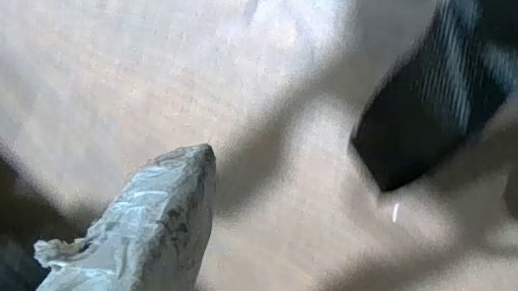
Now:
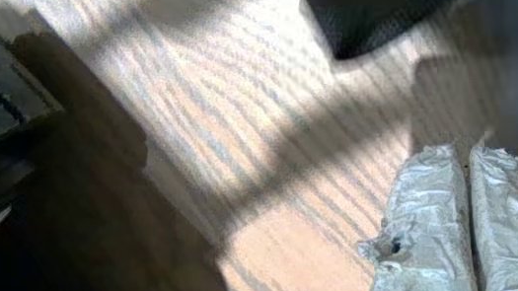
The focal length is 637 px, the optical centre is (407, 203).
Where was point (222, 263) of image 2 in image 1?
out of view
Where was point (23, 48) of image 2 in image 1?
hidden
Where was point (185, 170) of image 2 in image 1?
out of view
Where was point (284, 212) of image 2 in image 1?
out of view
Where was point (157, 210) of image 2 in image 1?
out of view
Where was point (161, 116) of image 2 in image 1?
out of view
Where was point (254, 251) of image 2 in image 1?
out of view
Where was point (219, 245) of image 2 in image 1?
out of view
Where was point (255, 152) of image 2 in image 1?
out of view
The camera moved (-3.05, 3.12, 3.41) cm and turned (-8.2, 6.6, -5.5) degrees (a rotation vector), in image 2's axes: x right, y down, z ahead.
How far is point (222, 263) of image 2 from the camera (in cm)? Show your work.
In image 1: out of view, so can't triangulate
Estimated depth ≈ 37.8 cm
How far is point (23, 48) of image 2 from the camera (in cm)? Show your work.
In image 1: hidden, so can't triangulate
Estimated depth ≈ 33.2 cm
